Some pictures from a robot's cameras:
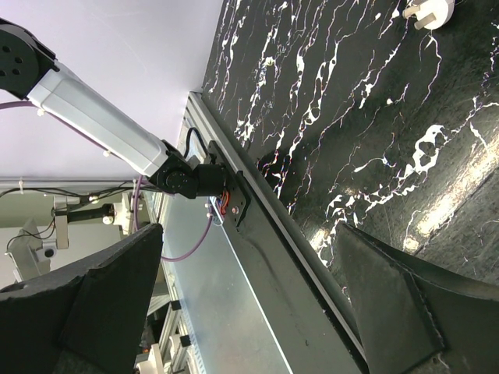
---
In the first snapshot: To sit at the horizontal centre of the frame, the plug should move left.
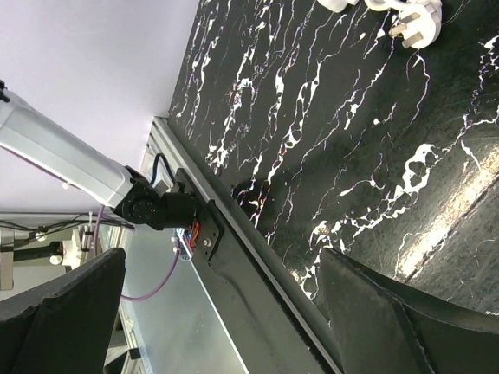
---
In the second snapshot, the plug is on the right.
